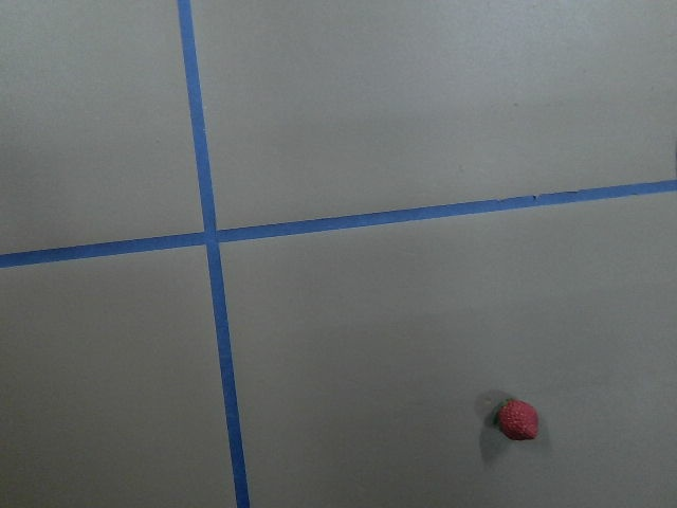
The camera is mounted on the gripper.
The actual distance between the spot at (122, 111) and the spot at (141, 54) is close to 5 centimeters.
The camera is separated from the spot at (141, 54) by 38 centimeters.
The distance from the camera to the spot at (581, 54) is 42 centimeters.
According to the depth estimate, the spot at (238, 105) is 39 centimeters from the camera.
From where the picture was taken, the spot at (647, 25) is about 42 centimeters away.
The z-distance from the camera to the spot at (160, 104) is 38 centimeters.
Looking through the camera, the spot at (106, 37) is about 38 centimeters away.
